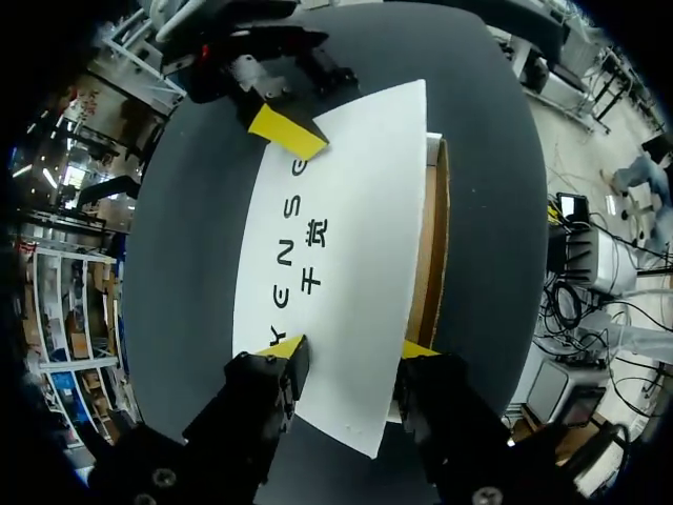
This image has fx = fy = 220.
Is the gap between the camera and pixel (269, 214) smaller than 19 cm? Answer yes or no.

yes

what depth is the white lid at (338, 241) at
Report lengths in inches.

about 4.4 in

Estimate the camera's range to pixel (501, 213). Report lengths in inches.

about 6.0 in

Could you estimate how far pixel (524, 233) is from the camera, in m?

about 0.144 m

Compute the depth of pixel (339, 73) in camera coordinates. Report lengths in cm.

about 11.0 cm

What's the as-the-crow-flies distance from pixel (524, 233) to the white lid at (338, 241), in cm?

about 16.1 cm

